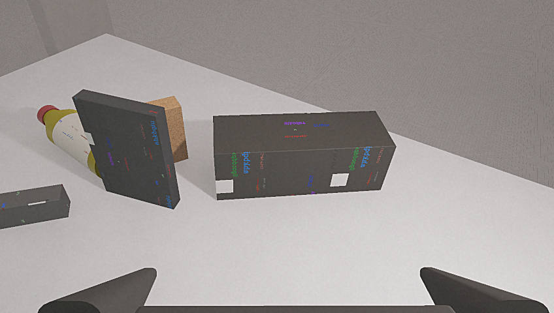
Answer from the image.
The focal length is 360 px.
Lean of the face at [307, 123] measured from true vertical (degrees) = 90
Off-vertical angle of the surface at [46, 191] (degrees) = 90
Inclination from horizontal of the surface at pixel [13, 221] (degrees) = 90
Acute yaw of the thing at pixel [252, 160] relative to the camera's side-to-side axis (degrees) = 8
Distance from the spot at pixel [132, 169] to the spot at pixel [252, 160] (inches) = 5.4
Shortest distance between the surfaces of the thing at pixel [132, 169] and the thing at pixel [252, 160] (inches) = 1.8
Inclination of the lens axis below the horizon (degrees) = 42
